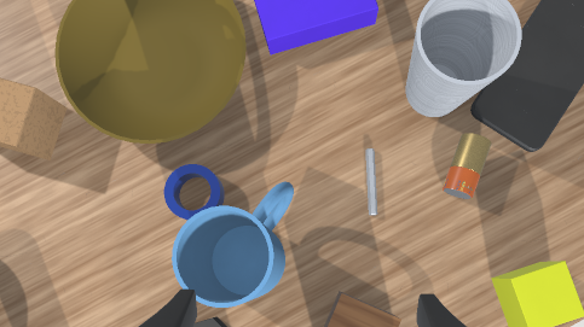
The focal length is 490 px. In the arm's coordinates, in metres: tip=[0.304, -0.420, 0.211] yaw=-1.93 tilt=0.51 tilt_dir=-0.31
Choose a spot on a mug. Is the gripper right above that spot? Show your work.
Mug: pixel (232, 251)
Going straight down, the gripper lands at: (314, 285)
Gap right in the picture: about -0.071 m
Gap up in the picture: about 0.028 m
Picture right, in the arm's axes = (cos(yaw), sin(yaw)) = (cos(-1.93), sin(-1.93)) = (-0.352, -0.936)
Picture up, in the arm's axes = (-sin(yaw), cos(yaw)) = (0.936, -0.352)
Move = gap right * picture right + gap up * picture up = -0.071 * (-0.352, -0.936) + 0.028 * (0.936, -0.352) = (0.051, 0.057) m
New position = tip + move = (0.304, -0.420) + (0.051, 0.057) = (0.355, -0.363) m
Distance to move = sqrt(0.051^2 + 0.057^2) = 0.076 m
Lined up (within 0.02 m)? 0.076 >= 0.02, so no
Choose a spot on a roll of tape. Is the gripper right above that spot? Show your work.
Roll of tape: pixel (184, 176)
Going straight down, the gripper lands at: (314, 285)
Gap right in the picture: about -0.114 m
Gap up in the picture: about 0.091 m
Picture right, in the arm's axes = (cos(yaw), sin(yaw)) = (cos(-1.93), sin(-1.93)) = (-0.352, -0.936)
Picture up, in the arm's axes = (-sin(yaw), cos(yaw)) = (0.936, -0.352)
Move = gap right * picture right + gap up * picture up = -0.114 * (-0.352, -0.936) + 0.091 * (0.936, -0.352) = (0.125, 0.075) m
New position = tip + move = (0.304, -0.420) + (0.125, 0.075) = (0.429, -0.345) m
Distance to move = sqrt(0.125^2 + 0.075^2) = 0.146 m
Lined up (within 0.02 m)? 0.146 >= 0.02, so no
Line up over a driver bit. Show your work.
Driver bit: pixel (371, 181)
Going straight down, the gripper lands at: (314, 285)
Gap right in the picture: about 0.047 m
Gap up in the picture: about 0.091 m
Picture right, in the arm's axes = (cos(yaw), sin(yaw)) = (cos(-1.93), sin(-1.93)) = (-0.352, -0.936)
Picture up, in the arm's axes = (-sin(yaw), cos(yaw)) = (0.936, -0.352)
Move = gap right * picture right + gap up * picture up = 0.047 * (-0.352, -0.936) + 0.091 * (0.936, -0.352) = (0.069, -0.076) m
New position = tip + move = (0.304, -0.420) + (0.069, -0.076) = (0.373, -0.496) m
Distance to move = sqrt(0.069^2 + (-0.076)^2) = 0.103 m
Lined up to begin with (within 0.02 m)? 0.103 >= 0.02, so no
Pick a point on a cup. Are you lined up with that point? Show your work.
Cup: pixel (460, 47)
Going straight down, the gripper lands at: (314, 285)
Gap right in the picture: about 0.115 m
Gap up in the picture: about 0.198 m
Picture right, in the arm's axes = (cos(yaw), sin(yaw)) = (cos(-1.93), sin(-1.93)) = (-0.352, -0.936)
Picture up, in the arm's axes = (-sin(yaw), cos(yaw)) = (0.936, -0.352)
Move = gap right * picture right + gap up * picture up = 0.115 * (-0.352, -0.936) + 0.198 * (0.936, -0.352) = (0.145, -0.177) m
New position = tip + move = (0.304, -0.420) + (0.145, -0.177) = (0.449, -0.597) m
Distance to move = sqrt(0.145^2 + (-0.177)^2) = 0.229 m
Lined up (within 0.02 m)? 0.229 >= 0.02, so no
